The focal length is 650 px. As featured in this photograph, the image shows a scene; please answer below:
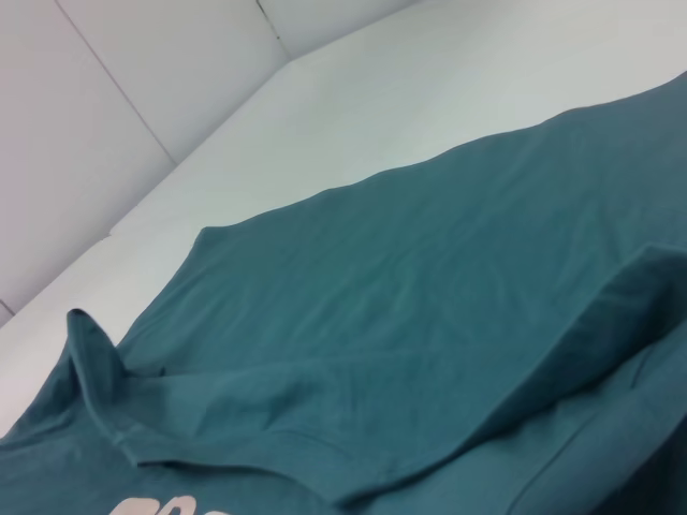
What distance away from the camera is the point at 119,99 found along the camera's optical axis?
3.736 feet

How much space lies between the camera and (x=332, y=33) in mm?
1331

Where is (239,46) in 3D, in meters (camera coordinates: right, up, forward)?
(-0.225, 0.438, 1.338)

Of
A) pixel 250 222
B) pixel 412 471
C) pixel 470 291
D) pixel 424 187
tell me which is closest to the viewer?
pixel 412 471

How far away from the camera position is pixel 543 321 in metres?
0.35

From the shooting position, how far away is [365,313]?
16.99 inches

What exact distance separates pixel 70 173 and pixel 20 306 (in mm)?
228

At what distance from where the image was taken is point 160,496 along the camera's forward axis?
38.8 cm

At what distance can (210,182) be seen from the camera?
962 mm

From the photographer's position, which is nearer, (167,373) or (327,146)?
(167,373)

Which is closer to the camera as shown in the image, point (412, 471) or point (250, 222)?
point (412, 471)

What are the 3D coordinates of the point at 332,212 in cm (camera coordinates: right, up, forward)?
(-1.7, 4.5, 61.2)

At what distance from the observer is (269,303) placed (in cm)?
51.9

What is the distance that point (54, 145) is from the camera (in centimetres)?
104.9

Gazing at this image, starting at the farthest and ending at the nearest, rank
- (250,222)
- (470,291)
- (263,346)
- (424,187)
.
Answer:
(250,222) → (424,187) → (263,346) → (470,291)

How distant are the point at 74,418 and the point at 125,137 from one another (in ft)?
2.38

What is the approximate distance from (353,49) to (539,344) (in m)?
0.94

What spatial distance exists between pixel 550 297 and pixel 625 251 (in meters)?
0.05

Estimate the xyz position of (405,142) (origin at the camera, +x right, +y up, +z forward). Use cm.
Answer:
(5.7, 12.3, 67.3)

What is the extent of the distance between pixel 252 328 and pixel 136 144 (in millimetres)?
774

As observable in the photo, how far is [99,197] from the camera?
43.32 inches

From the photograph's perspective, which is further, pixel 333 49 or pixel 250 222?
pixel 333 49

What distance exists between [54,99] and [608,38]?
0.84m
